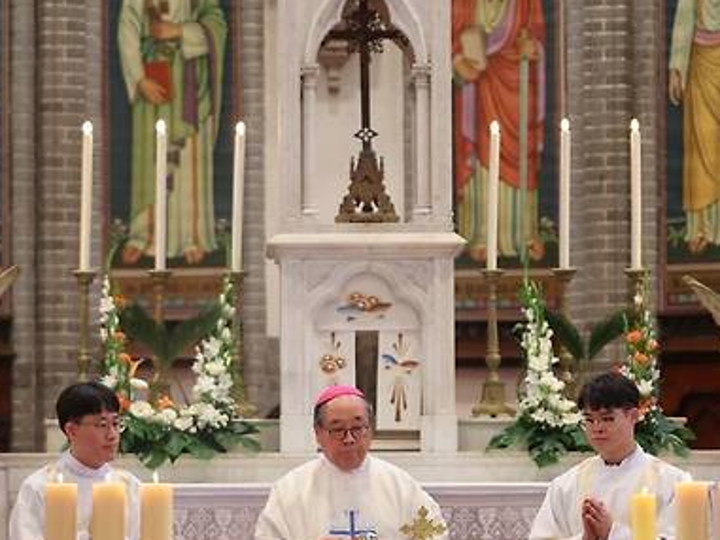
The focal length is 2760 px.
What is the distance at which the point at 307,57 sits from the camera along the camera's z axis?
1220cm

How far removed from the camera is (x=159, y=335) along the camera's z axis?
41.6ft

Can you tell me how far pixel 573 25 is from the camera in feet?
63.6

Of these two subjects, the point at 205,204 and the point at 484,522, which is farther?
the point at 205,204

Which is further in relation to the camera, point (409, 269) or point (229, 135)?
point (229, 135)

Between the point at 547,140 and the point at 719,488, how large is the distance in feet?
38.5

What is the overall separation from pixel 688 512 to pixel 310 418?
441 cm

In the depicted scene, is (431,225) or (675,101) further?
(675,101)

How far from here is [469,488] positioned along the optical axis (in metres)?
11.6

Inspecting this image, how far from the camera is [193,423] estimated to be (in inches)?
473

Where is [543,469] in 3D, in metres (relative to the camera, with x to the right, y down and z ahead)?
(0.80, 0.87, 12.01)

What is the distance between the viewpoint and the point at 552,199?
1945 cm

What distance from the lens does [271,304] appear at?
19.1m

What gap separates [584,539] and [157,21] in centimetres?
1130

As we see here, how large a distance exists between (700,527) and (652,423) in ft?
14.8

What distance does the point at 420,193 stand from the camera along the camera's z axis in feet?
40.1

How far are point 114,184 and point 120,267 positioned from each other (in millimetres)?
587

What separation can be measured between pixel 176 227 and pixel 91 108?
3.34 ft

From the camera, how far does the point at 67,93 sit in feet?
62.6

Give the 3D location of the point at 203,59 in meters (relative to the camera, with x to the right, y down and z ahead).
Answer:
(-1.11, -1.48, 19.47)

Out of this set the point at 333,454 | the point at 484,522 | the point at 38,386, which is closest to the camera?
the point at 333,454

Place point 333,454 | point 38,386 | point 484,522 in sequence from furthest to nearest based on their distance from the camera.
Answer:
point 38,386, point 484,522, point 333,454

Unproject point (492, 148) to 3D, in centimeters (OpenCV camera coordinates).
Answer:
(61, -57, 1283)
